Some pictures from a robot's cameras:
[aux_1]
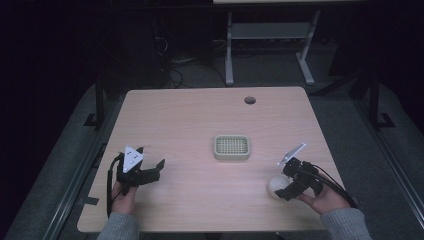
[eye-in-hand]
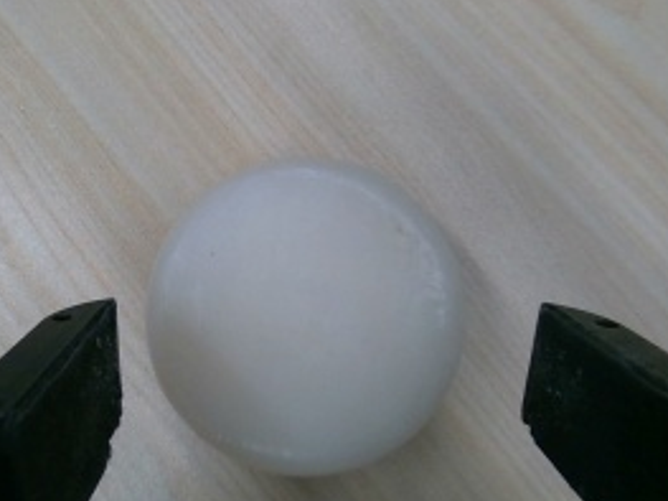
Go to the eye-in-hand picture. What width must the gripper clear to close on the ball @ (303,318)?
about 6.3 centimeters
